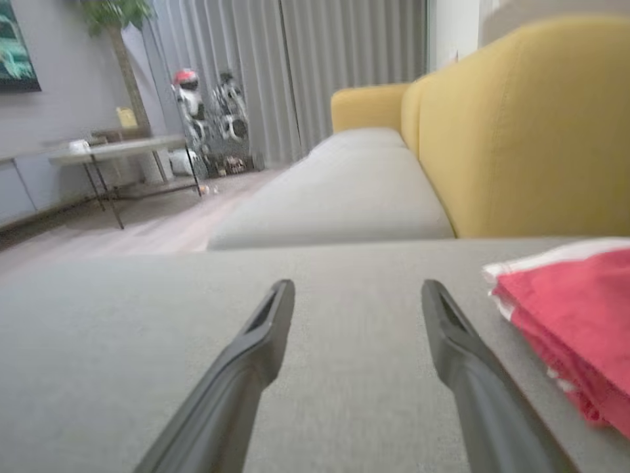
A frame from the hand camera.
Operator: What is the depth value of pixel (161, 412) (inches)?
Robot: Around 9.6 inches.
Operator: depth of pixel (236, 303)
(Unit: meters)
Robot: Somewhere near 0.362 meters.
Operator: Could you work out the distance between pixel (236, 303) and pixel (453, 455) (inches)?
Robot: ~10.1 inches
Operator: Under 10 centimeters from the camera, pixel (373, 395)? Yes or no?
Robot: no
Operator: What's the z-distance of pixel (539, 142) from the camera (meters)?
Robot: Somewhere near 0.494 meters.
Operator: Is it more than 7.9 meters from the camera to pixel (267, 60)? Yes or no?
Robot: no
